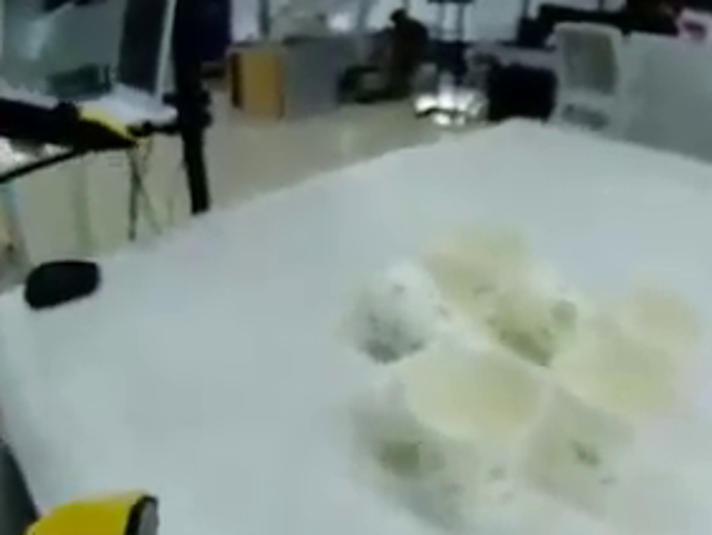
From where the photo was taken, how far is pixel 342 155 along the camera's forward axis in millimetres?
3855

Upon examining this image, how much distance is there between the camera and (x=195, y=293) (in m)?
0.539

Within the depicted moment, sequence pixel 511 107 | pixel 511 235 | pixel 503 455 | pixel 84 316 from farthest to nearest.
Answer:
pixel 511 107 > pixel 84 316 > pixel 511 235 > pixel 503 455

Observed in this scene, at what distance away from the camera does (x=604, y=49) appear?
1922 mm

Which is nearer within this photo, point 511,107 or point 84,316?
point 84,316

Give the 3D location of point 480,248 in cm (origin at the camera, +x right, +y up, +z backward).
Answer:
(9.9, 1.5, -41.9)

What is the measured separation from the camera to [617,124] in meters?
1.106

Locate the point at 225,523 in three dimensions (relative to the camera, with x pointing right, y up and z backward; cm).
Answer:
(-8.1, -14.8, -28.4)

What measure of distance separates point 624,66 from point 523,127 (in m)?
0.287

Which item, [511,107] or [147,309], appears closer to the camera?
[147,309]

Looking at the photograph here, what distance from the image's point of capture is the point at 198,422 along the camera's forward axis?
1.201ft

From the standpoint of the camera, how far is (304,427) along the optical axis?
14.06 inches

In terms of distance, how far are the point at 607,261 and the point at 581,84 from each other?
192.9 cm

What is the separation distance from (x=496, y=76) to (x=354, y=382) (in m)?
4.516

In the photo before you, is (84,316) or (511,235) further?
(84,316)

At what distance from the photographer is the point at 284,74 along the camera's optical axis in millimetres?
4997

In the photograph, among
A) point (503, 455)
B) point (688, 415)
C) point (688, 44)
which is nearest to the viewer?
point (503, 455)

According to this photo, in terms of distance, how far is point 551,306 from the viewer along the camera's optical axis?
38.0 cm

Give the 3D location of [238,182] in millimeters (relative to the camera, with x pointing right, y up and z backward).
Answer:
(-776, 546, -3431)

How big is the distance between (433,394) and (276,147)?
13.424 ft

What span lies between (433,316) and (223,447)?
0.567ft

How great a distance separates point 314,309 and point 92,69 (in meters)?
5.695

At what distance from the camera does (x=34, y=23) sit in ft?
14.905
